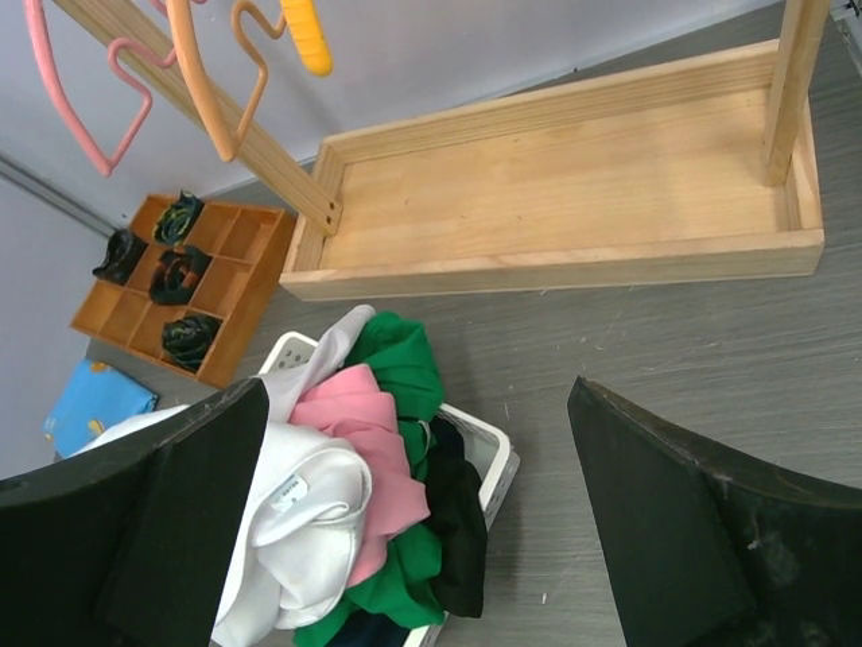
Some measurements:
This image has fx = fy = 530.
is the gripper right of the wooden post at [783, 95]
no
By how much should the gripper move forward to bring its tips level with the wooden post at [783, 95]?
320 mm
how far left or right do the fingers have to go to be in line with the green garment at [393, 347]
left: 25 mm
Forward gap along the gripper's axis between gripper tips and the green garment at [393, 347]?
212 mm
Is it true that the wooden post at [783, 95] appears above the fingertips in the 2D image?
yes
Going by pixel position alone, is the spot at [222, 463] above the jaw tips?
no
